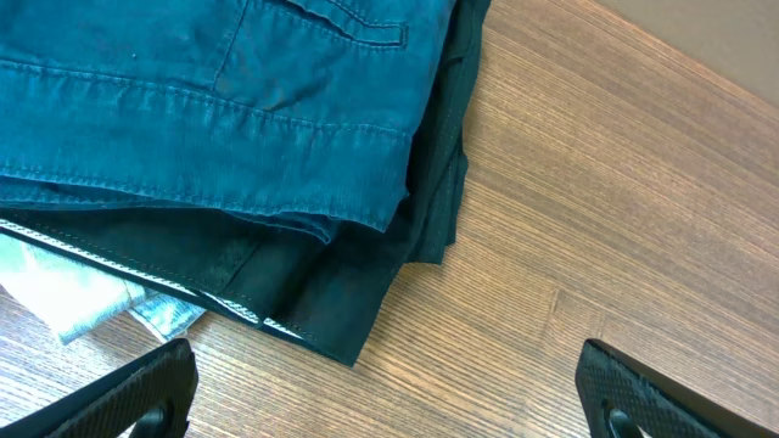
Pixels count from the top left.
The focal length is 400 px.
Question: Robot, is the black garment at x=307, y=284 under 20 cm from your finger tips? Write 1 for yes and 0 for no.
Answer: 1

Question: Robot, is the blue garment at x=231, y=105 under 4.5 cm from your finger tips? Write 1 for yes and 0 for no.
Answer: 0

